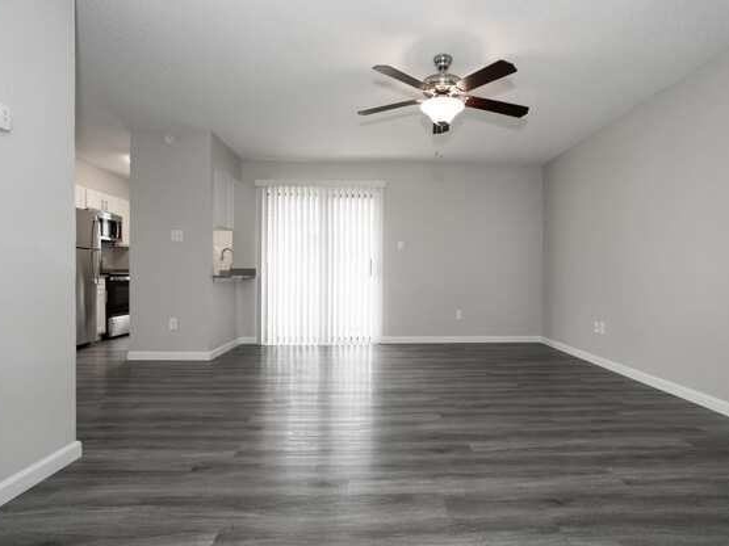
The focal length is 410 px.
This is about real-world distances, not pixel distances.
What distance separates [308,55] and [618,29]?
83.8 inches

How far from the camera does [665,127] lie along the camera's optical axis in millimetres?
3399

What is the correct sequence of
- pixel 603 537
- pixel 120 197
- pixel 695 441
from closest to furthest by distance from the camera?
1. pixel 603 537
2. pixel 695 441
3. pixel 120 197

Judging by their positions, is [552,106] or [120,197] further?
[120,197]

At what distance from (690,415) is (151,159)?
221 inches

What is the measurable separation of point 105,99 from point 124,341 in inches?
135

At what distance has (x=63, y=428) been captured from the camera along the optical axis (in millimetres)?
2168

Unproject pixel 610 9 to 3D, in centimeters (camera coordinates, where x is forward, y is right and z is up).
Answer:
(242, 150, 161)

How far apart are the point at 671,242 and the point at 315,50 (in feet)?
10.6

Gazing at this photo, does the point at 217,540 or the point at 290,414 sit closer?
the point at 217,540

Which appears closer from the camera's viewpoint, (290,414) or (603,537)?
(603,537)

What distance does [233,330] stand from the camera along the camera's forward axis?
5720 mm

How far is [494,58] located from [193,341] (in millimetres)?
4178

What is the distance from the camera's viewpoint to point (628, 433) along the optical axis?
2.45m

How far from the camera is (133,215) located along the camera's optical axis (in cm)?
478

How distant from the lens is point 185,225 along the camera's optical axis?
482cm

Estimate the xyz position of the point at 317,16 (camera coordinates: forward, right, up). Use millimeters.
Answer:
(2589, -289, 1602)

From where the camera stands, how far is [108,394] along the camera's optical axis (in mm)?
3460

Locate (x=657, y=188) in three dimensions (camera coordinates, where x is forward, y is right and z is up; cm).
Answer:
(349, 260, 75)

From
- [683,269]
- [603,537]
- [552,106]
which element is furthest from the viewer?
[552,106]

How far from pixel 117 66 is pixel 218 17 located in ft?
3.96

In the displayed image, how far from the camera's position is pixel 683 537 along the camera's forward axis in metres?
1.47

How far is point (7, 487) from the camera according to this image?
5.99 feet
